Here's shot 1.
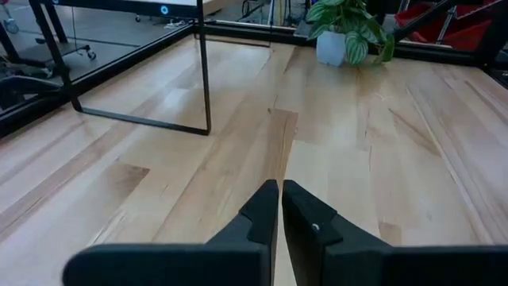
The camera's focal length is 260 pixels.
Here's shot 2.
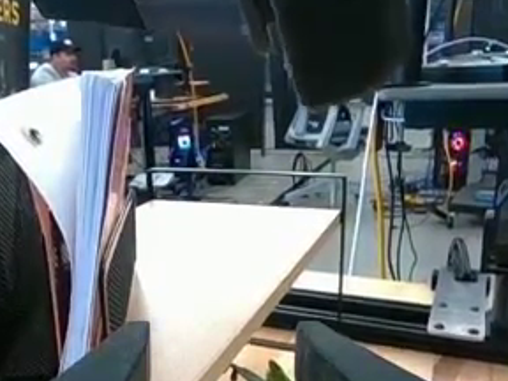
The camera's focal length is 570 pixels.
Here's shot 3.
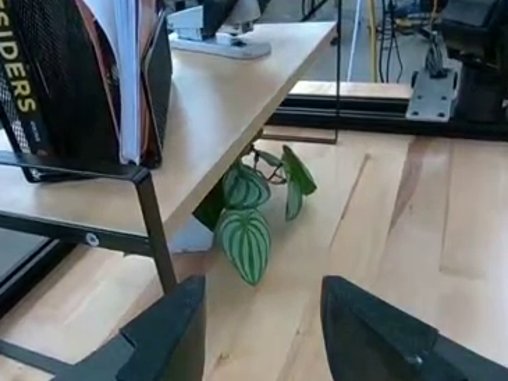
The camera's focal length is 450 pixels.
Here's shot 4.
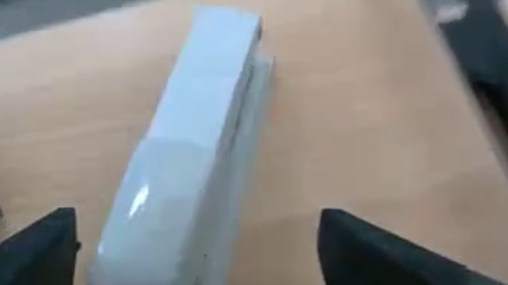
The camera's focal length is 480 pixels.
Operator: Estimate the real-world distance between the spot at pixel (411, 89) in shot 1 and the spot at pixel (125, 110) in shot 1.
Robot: around 48.1cm
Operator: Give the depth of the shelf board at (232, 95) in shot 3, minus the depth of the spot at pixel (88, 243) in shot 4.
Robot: 17.7cm
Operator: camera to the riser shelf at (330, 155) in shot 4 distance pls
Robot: around 18.6cm
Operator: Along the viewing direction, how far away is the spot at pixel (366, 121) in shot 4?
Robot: around 19.1cm
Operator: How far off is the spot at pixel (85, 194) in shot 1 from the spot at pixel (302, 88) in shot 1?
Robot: around 35.0cm
